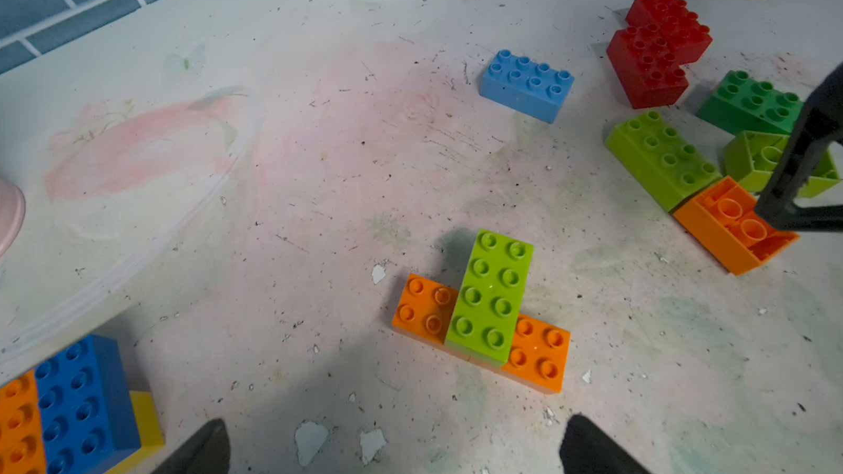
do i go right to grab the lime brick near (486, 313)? Yes.
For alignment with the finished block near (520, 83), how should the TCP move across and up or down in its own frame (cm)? Right by 9.6 cm / up by 5.3 cm.
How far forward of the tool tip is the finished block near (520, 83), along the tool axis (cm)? About 22.2 cm.
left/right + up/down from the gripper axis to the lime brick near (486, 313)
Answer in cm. Right by 4.6 cm / down by 3.4 cm.
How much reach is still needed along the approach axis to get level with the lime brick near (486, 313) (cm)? About 8.0 cm.
